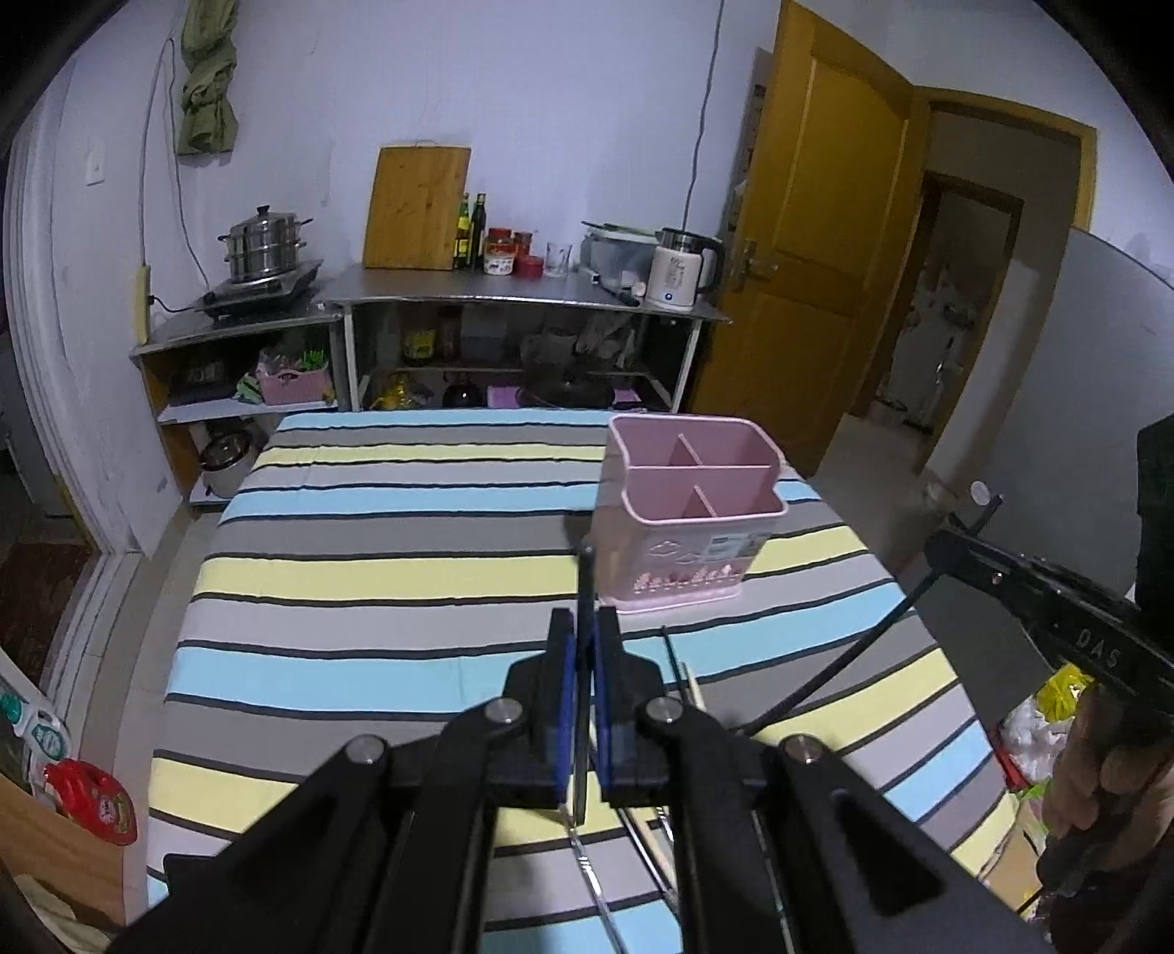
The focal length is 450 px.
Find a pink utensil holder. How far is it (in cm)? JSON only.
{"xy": [287, 385], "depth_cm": 103.0}
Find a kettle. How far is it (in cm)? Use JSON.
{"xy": [679, 273], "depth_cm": 112.3}
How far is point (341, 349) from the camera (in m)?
1.038
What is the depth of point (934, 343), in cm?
266.8
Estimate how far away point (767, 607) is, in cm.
39.9
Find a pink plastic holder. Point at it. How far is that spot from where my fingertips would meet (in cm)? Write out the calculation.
Where the fingertips would meet: pixel (580, 620), depth: about 13.1 cm
Pink plastic holder: pixel (687, 505), depth: about 37.5 cm
Ahead = object depth - fingertip depth = 37.5 - 13.1 = 24.4 cm
Right of the fingertips: about 9.0 cm
Down from the fingertips: about -3.3 cm
Distance = sqrt(ahead^2 + right^2 + down^2) = sqrt(24.4^2 + 9.0^2 + (-3.3)^2) = 26.2 cm
